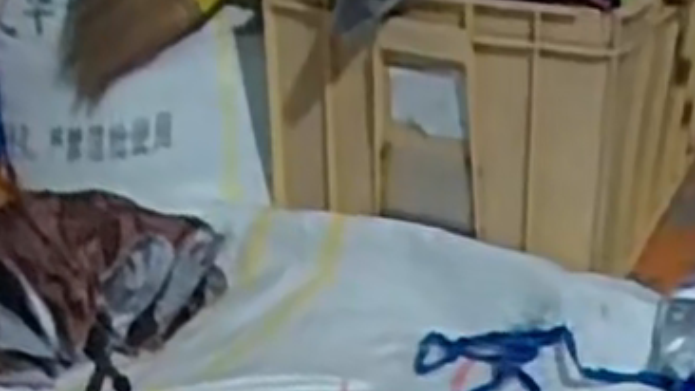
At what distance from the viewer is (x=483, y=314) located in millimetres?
1318

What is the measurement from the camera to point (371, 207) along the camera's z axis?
1.396 metres

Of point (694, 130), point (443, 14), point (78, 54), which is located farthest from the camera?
point (694, 130)

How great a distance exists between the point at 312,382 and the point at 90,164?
0.420 metres

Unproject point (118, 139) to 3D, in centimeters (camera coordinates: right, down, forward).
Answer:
(-26.6, -6.6, 148.4)

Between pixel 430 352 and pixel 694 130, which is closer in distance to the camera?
pixel 430 352

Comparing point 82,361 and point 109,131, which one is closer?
point 82,361

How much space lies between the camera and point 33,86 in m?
1.534

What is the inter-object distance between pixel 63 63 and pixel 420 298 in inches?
19.83

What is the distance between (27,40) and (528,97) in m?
0.619

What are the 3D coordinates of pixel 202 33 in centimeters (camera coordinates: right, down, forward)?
(-16.7, -18.8, 145.0)

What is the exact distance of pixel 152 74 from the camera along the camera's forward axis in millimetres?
1467

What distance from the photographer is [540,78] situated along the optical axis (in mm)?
1292

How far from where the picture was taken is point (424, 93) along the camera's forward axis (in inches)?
51.27

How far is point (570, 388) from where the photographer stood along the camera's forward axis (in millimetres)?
1194

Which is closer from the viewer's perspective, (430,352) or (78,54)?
(430,352)

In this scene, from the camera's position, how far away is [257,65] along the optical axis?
1.419m

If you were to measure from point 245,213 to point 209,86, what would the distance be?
6.22 inches

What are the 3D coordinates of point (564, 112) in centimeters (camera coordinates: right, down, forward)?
(24.1, -9.2, 136.1)

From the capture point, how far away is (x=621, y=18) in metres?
1.194

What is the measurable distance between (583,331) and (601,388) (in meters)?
0.071

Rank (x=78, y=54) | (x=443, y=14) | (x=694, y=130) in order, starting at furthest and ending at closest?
(x=694, y=130)
(x=78, y=54)
(x=443, y=14)

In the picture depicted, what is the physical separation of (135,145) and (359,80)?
1.007 feet
